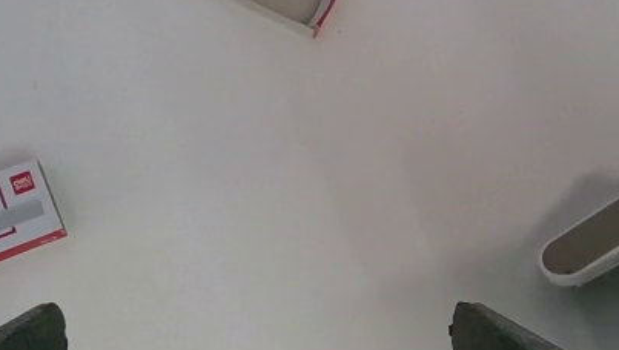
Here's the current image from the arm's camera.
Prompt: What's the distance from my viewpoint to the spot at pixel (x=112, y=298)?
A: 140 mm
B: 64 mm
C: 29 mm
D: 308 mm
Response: D

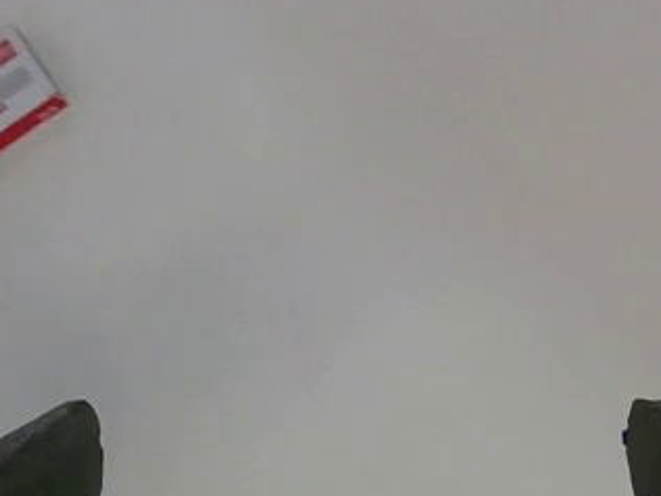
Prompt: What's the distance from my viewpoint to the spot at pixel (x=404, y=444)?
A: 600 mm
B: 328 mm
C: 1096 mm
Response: B

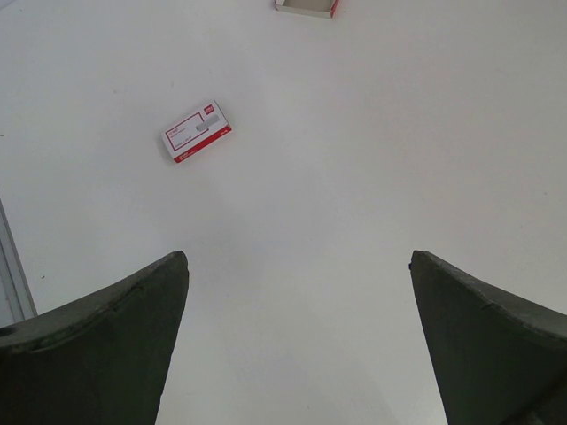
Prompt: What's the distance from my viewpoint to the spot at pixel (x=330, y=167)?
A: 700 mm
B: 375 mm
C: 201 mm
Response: B

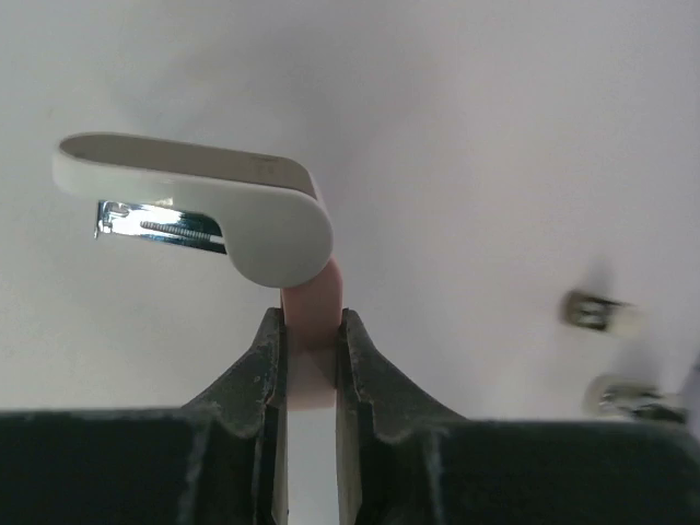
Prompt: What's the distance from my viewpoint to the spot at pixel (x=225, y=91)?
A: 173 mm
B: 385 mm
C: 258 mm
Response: A

